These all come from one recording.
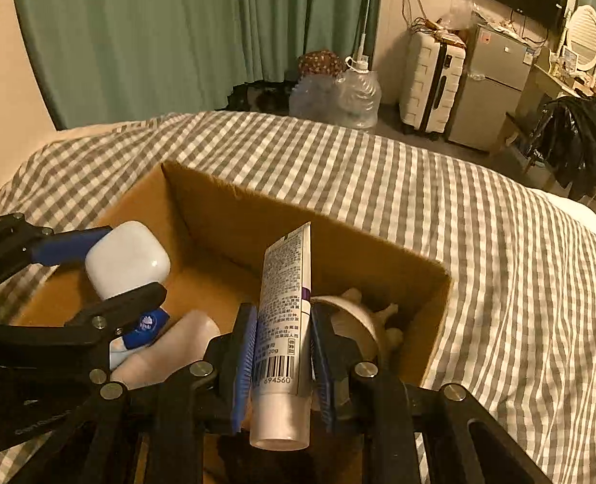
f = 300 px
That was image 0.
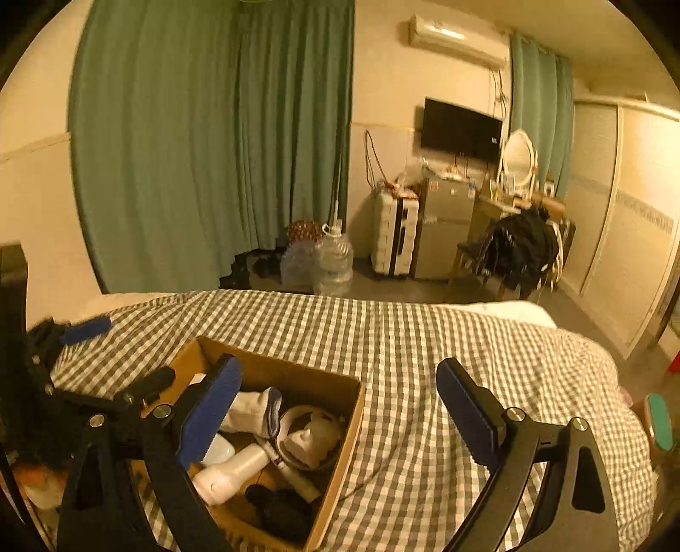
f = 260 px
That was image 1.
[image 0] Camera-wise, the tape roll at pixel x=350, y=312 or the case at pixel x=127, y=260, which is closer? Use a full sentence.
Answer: Weighing the tape roll at pixel x=350, y=312 against the case at pixel x=127, y=260 for camera distance, the nearer is the case.
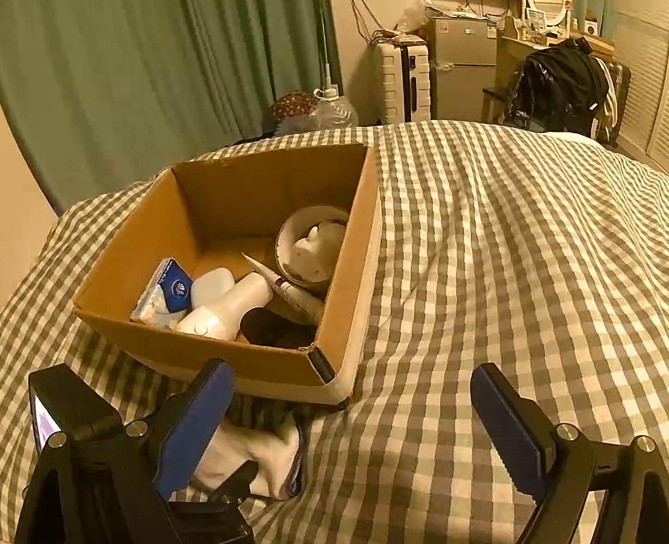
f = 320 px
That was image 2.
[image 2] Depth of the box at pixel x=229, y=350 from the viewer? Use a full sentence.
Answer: Relative to the camera, the box at pixel x=229, y=350 sits at a depth of 153mm.
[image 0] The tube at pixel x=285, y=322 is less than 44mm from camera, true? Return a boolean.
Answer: False
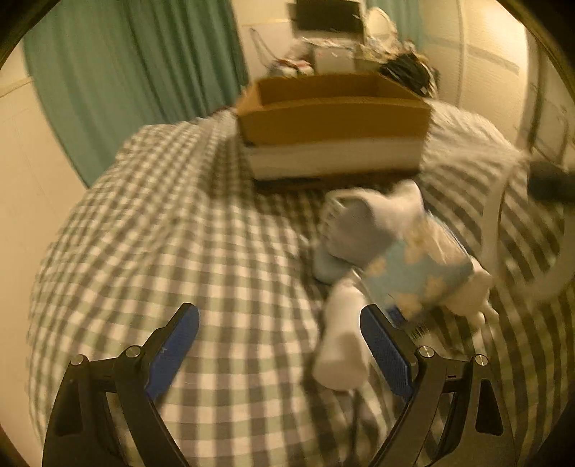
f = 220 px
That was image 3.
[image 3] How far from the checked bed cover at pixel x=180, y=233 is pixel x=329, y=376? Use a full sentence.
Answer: Measured point to point, pixel x=329, y=376 and the checked bed cover at pixel x=180, y=233 are 152mm apart.
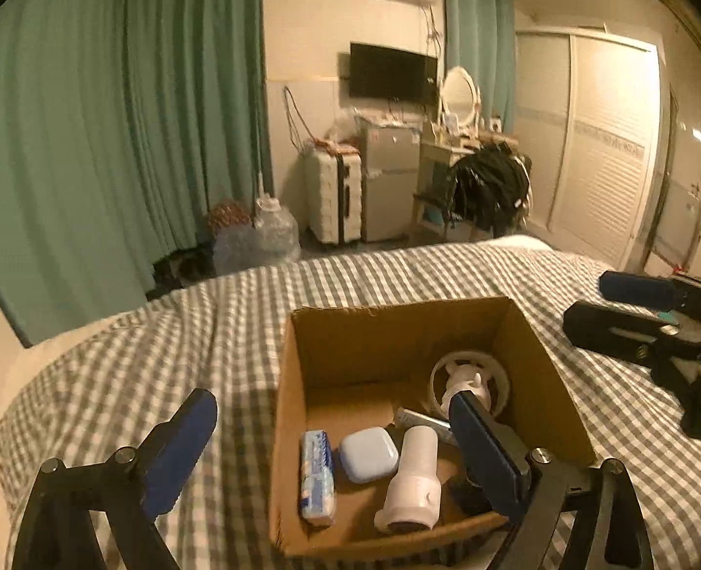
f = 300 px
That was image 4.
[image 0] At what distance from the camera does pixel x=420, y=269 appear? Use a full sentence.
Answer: The distance between the lens and pixel x=420, y=269 is 160mm.
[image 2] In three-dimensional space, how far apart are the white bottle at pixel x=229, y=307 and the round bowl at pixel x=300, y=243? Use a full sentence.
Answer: Taking depth into account, the white bottle at pixel x=229, y=307 and the round bowl at pixel x=300, y=243 are 82mm apart.
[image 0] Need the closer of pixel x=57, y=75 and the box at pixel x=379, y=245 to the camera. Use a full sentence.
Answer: Of the box at pixel x=379, y=245 and pixel x=57, y=75, the one nearer the lens is the box at pixel x=379, y=245.
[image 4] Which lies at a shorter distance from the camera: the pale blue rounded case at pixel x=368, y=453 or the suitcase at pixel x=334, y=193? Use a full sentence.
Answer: The nearer to the camera, of the pale blue rounded case at pixel x=368, y=453 and the suitcase at pixel x=334, y=193, is the pale blue rounded case.
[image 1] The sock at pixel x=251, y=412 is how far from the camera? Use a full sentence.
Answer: Relative to the camera, the sock at pixel x=251, y=412 sits at a depth of 252mm.
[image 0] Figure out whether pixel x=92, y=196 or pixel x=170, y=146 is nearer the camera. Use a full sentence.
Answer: Of pixel x=170, y=146 and pixel x=92, y=196, the shallower in depth is pixel x=92, y=196.
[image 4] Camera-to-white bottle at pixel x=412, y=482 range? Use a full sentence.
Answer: The distance from the camera to the white bottle at pixel x=412, y=482 is 185mm.
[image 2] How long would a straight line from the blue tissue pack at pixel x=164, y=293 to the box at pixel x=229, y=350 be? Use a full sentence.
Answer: The distance of the blue tissue pack at pixel x=164, y=293 from the box at pixel x=229, y=350 is about 167mm.
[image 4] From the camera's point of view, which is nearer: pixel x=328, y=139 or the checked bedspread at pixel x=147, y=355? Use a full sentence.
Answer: Between pixel x=328, y=139 and the checked bedspread at pixel x=147, y=355, the one closer to the camera is the checked bedspread at pixel x=147, y=355.
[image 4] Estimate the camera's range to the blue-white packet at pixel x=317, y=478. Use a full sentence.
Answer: The depth of the blue-white packet at pixel x=317, y=478 is 185mm.
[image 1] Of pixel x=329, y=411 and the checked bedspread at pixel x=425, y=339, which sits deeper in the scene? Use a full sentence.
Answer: Between pixel x=329, y=411 and the checked bedspread at pixel x=425, y=339, the more distant from the lens is the checked bedspread at pixel x=425, y=339.
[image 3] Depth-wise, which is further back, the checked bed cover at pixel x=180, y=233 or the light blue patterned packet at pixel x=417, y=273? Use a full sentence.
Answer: In terms of distance to the camera, between the checked bed cover at pixel x=180, y=233 and the light blue patterned packet at pixel x=417, y=273 the larger belongs to the checked bed cover.
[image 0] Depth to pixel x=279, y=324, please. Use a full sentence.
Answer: The camera is separated from pixel x=279, y=324 by 108mm.
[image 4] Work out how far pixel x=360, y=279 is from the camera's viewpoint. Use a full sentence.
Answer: The range from the camera to pixel x=360, y=279 is 474mm.
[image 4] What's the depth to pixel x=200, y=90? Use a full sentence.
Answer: The range from the camera to pixel x=200, y=90 is 1530mm.
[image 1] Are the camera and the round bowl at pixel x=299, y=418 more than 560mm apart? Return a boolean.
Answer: False
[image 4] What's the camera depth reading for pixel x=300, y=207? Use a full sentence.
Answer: The camera is separated from pixel x=300, y=207 by 2157mm.
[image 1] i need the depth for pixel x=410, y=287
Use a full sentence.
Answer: Pixel x=410, y=287 has a depth from the camera of 1884mm.
